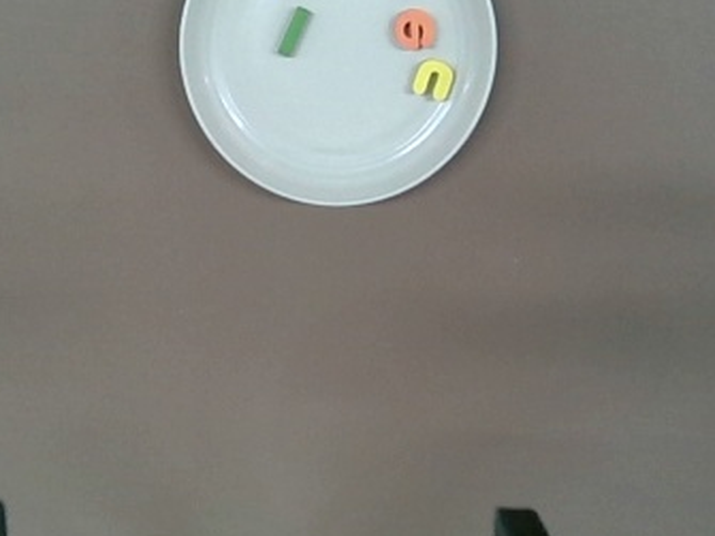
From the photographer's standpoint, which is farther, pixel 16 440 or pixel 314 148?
pixel 16 440

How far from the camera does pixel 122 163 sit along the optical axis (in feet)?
1.832

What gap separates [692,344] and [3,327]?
504 mm

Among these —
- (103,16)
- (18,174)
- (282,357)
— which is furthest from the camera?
(282,357)

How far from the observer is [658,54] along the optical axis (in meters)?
0.541

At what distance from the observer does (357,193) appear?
551 mm

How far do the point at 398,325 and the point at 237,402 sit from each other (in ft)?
0.441

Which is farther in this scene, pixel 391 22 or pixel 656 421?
pixel 656 421

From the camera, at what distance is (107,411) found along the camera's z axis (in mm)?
624

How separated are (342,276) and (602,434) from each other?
0.233 meters

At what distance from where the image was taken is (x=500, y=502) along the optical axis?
0.656 m

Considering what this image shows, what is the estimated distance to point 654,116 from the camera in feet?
1.821

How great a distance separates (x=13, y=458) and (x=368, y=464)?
27.6 cm

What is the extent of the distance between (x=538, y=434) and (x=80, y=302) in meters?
0.355

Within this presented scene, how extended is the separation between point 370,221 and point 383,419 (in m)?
0.156

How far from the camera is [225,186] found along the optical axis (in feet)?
1.856

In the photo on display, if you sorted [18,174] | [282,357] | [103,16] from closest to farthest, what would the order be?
1. [103,16]
2. [18,174]
3. [282,357]

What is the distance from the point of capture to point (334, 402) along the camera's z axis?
0.625 meters

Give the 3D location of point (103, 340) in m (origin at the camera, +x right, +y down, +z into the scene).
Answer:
(-0.188, 0.053, 0.604)

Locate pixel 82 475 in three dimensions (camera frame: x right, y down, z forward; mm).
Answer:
(-216, 162, 643)

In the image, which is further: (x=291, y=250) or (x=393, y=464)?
(x=393, y=464)

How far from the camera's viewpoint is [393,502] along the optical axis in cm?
65.6

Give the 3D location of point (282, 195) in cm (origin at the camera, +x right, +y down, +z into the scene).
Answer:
(-5.0, -4.8, 54.7)
